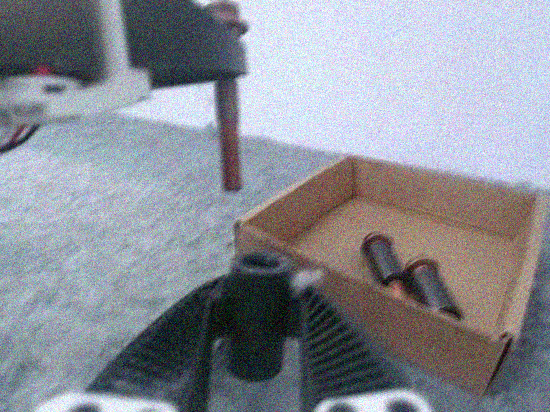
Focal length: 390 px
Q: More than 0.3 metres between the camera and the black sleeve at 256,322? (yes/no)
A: no
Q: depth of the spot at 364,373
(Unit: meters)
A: about 0.081 metres
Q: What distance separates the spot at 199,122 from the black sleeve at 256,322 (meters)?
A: about 0.469 metres
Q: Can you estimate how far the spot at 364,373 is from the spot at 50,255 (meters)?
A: about 0.267 metres
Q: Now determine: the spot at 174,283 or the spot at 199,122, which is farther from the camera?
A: the spot at 199,122
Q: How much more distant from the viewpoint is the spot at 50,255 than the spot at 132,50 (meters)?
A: about 0.186 metres
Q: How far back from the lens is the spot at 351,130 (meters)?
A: about 0.439 metres
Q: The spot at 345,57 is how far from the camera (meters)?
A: about 0.409 metres
